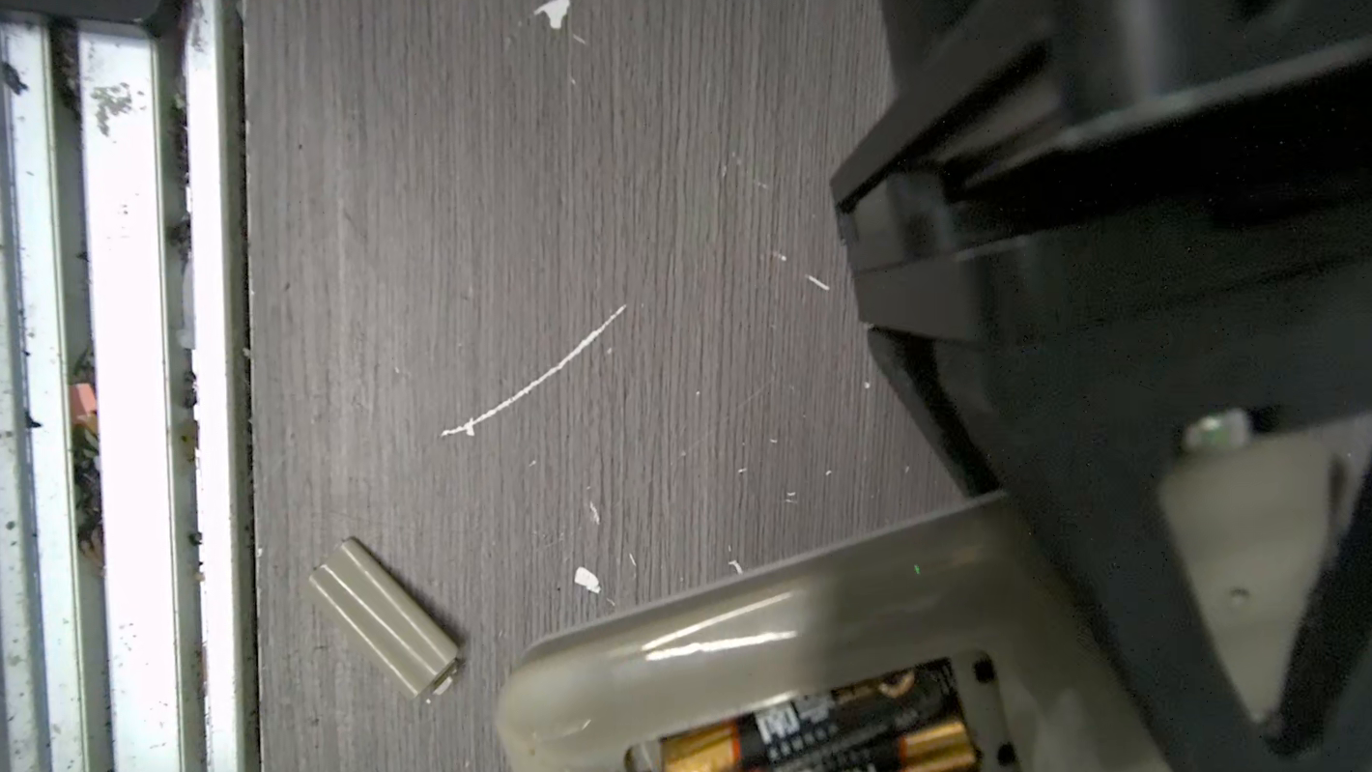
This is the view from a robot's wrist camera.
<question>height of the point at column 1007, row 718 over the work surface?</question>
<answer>16.6 cm</answer>
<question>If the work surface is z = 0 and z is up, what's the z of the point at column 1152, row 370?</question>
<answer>19.4 cm</answer>
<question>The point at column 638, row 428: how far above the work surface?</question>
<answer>0.0 cm</answer>
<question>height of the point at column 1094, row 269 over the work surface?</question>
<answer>19.4 cm</answer>
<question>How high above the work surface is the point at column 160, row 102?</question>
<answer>0.0 cm</answer>
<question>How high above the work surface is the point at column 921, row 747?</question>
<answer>16.1 cm</answer>
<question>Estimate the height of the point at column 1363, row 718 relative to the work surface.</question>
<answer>18.5 cm</answer>
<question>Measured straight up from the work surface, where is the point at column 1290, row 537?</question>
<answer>17.7 cm</answer>
